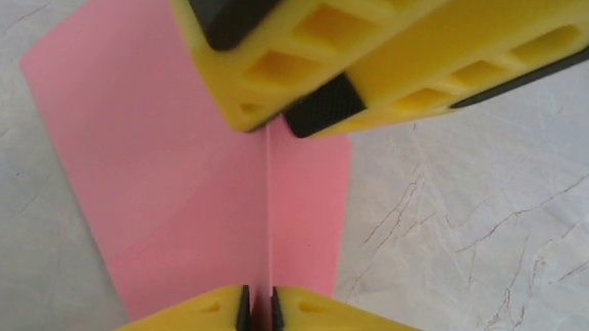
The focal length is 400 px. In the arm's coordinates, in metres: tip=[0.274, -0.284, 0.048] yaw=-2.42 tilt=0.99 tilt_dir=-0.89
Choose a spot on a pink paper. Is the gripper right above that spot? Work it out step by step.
Pink paper: pixel (191, 202)
Going straight down, the gripper lands at: (253, 325)
Gap right in the image ≈ -0.021 m
Gap up in the image ≈ 0.038 m
Image right, in the arm's axes = (cos(yaw), sin(yaw)) = (cos(-2.42), sin(-2.42)) = (-0.751, -0.661)
Image up, in the arm's axes = (-sin(yaw), cos(yaw)) = (0.661, -0.751)
Move = gap right * image right + gap up * image up = -0.021 * (-0.751, -0.661) + 0.038 * (0.661, -0.751) = (0.041, -0.015) m
Goal = tip + move = (0.274, -0.284) + (0.041, -0.015) = (0.315, -0.299) m
Distance to move = sqrt(0.041^2 + (-0.015)^2) = 0.044 m
Lined up (within 0.02 m)? 0.044 >= 0.02, so no
